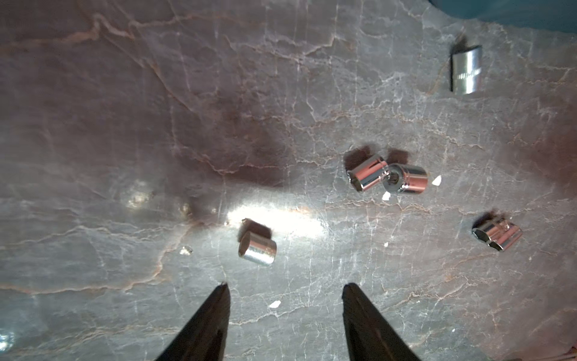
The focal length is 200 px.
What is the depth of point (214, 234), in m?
0.126
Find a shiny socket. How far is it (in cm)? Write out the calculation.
Location: (257, 248)
Edges: (240, 242), (275, 255)
Apparent span = sqrt((275 - 240)^2 + (255 - 242)^2) = 37 px
Physical span ≈ 2.3 cm
Depth = focal length * physical span / apparent span = 200 * 2.3 / 37 = 12.4 cm
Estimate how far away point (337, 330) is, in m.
0.190
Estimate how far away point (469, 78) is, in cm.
12.8
